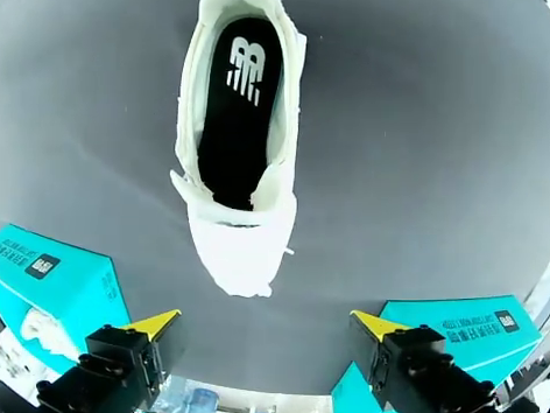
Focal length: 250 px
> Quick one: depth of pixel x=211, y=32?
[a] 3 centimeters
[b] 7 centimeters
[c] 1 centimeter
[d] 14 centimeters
[d]
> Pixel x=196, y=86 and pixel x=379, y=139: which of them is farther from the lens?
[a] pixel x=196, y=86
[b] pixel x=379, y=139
[b]
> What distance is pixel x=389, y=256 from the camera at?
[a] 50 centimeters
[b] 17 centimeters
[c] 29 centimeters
[c]
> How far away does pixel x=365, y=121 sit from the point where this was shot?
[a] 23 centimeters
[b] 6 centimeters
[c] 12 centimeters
[a]
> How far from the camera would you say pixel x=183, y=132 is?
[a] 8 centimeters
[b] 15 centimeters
[b]
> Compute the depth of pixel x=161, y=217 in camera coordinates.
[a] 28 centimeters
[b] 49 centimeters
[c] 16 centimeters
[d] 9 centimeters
[a]
